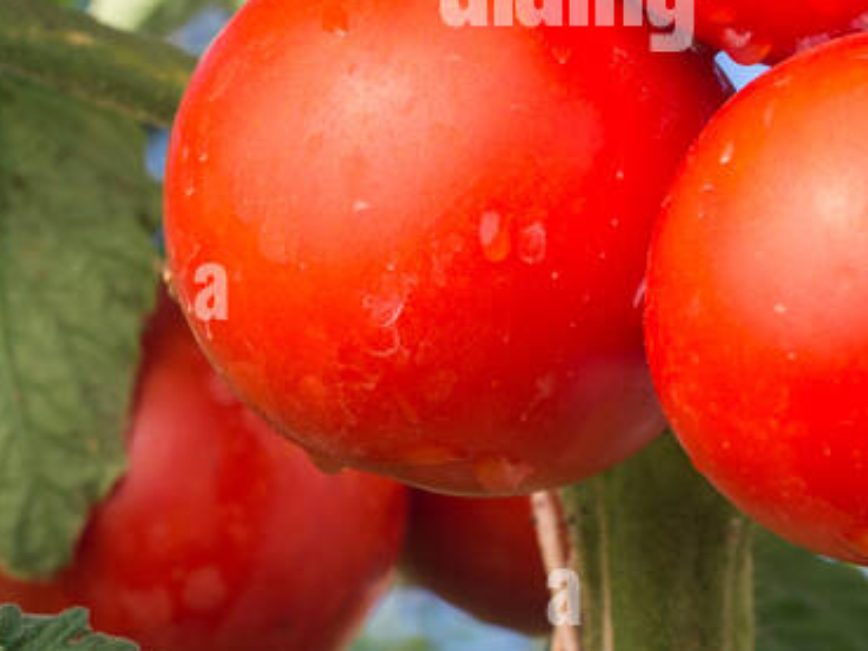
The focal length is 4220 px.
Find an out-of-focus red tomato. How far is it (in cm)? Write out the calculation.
Location: (219, 537)
Endpoints: (125, 473), (354, 626)
Size in pixels = √((354 - 125)² + (626 - 473)²) = 275 px
Physical size ≈ 4.0 cm
Depth = focal length · physical size / size in pixels = 4220 · 4.0 / 275 = 61.4 cm
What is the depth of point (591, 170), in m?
0.45
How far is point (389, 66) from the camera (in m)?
0.45
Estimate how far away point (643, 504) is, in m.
0.53
